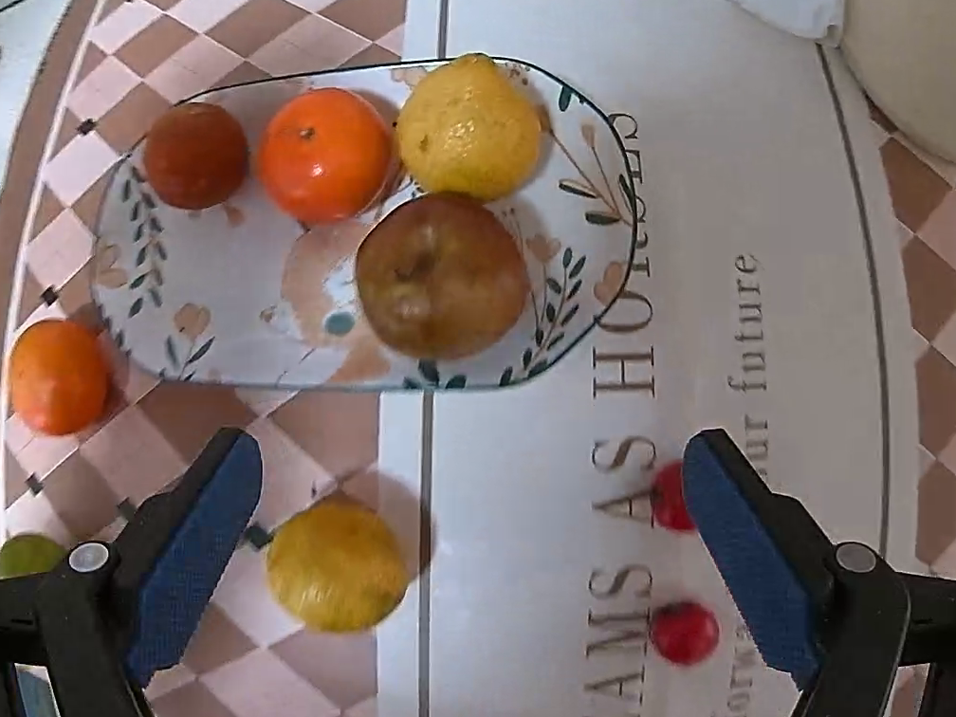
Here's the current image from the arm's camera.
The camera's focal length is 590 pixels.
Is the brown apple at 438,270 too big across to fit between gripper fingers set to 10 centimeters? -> no
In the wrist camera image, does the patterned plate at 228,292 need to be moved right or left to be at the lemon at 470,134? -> right
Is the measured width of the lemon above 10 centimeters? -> no
